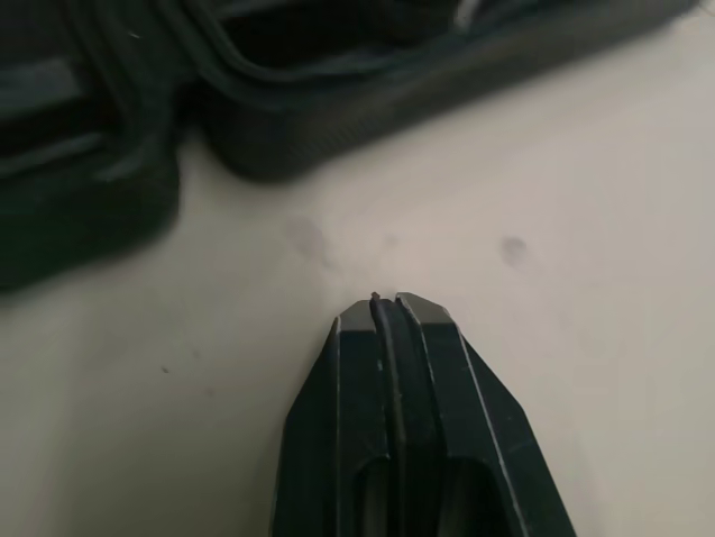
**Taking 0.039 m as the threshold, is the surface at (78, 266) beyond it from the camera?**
Yes

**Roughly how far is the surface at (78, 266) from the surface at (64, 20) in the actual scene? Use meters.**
Approximately 0.050 m

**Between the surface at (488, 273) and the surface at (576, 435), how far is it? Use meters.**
Approximately 0.041 m

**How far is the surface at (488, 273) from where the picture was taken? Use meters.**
Approximately 0.110 m

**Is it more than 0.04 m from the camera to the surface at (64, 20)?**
Yes

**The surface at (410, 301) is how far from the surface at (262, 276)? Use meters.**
Approximately 0.033 m

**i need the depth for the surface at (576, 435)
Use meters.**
Approximately 0.096 m

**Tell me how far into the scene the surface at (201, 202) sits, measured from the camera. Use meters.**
Approximately 0.101 m

